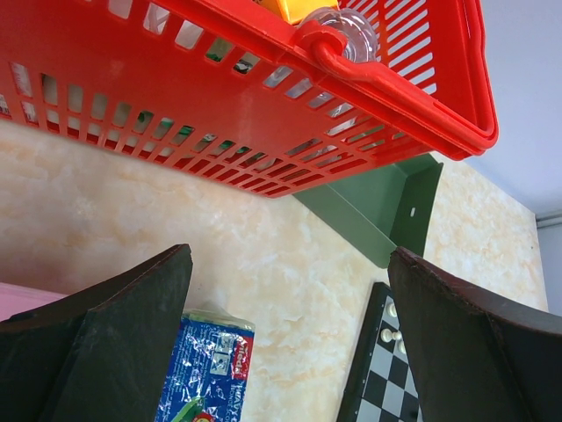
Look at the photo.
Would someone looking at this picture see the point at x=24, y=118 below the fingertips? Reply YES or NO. NO.
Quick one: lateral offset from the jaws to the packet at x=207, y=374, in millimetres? Left by 57 millimetres.
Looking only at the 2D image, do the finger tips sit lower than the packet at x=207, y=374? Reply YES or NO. NO.
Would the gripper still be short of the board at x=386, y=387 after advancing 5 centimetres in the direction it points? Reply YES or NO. NO.
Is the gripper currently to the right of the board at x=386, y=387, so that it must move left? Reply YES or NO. NO.
